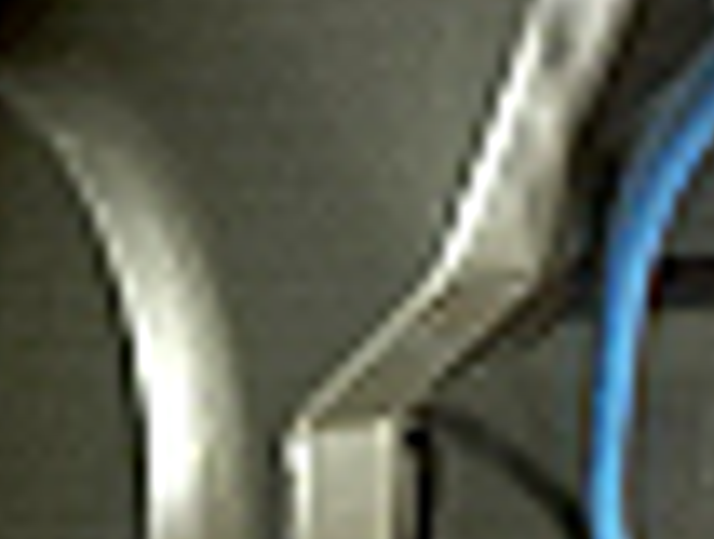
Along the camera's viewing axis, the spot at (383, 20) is 12.3 cm out.
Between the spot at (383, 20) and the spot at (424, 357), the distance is 3.3 cm.
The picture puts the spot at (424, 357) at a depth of 12.6 cm.
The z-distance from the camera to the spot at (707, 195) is 12.8 cm.
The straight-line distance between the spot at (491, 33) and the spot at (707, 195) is 2.7 cm.
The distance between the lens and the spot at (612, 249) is 12.2 cm.
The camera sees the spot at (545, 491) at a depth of 15.6 cm.
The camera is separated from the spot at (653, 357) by 17.3 cm.
